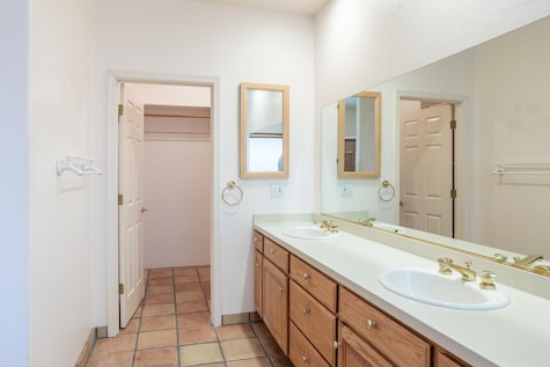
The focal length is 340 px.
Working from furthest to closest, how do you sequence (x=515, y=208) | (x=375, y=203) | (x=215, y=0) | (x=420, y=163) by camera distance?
(x=215, y=0), (x=375, y=203), (x=420, y=163), (x=515, y=208)

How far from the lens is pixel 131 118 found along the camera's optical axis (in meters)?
2.80

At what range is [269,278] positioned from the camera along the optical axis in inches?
93.2

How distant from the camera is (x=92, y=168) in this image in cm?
191

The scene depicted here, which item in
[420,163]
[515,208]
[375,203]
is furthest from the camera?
[375,203]

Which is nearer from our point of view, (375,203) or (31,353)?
(31,353)

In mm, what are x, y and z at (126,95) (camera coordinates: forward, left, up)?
(2677, 1208, 717)

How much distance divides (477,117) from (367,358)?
1.05 m

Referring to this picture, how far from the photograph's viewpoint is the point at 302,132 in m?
2.89

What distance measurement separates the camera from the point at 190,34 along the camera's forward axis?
2598 millimetres

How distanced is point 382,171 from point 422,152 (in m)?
0.34

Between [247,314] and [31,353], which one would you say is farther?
[247,314]

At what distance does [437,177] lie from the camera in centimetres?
169

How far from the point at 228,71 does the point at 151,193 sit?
219 cm

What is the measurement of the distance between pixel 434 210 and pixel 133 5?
2.51 metres

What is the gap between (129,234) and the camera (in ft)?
8.97

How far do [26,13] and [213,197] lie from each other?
168 centimetres

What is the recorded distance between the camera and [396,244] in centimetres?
187

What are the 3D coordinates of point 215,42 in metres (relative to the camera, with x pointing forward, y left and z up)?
(2.65, 0.48, 1.13)

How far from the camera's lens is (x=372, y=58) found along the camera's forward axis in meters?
2.11

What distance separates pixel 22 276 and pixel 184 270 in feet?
9.76

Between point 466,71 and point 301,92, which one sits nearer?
point 466,71

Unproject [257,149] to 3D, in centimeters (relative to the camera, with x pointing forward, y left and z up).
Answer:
(274, 15, 28)
